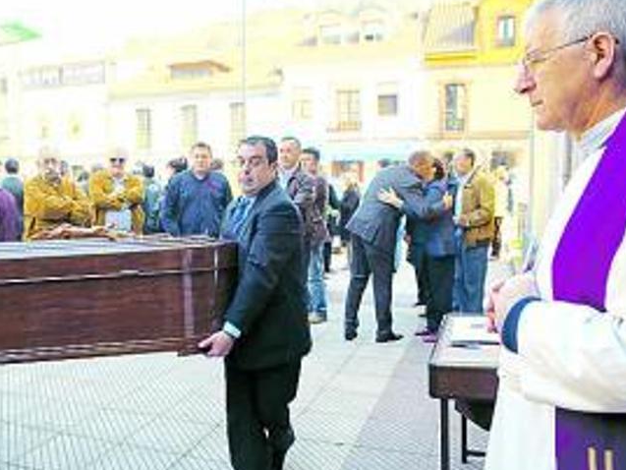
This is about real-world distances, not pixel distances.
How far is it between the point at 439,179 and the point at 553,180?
175cm

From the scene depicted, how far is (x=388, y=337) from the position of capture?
6.70 meters

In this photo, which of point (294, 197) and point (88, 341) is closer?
point (88, 341)

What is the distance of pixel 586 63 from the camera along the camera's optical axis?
1.41 m

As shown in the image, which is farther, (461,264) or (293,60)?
(293,60)

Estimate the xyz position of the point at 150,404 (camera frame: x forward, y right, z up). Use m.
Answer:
(4.71, -1.01, -1.05)

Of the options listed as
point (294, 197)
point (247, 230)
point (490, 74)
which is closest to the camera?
point (247, 230)

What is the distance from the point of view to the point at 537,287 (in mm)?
1483

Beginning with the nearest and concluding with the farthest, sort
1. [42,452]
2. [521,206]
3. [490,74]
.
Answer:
1. [42,452]
2. [521,206]
3. [490,74]

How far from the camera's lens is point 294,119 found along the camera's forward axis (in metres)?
30.9

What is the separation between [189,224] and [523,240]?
5050 mm

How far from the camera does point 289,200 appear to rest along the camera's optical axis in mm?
3172

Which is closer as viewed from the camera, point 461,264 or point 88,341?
point 88,341

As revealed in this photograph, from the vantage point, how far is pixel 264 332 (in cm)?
309

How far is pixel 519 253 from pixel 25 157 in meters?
35.6

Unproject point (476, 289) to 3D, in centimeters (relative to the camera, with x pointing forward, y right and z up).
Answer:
(711, 149, -50)

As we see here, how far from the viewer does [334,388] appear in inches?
204

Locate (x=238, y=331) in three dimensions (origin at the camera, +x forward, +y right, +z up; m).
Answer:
(2.83, -0.28, -0.36)

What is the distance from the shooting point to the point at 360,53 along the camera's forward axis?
29.5 meters

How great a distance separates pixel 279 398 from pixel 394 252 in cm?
364

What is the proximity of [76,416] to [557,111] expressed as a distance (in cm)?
375

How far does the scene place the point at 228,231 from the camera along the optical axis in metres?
3.23

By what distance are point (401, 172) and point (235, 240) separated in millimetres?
3774
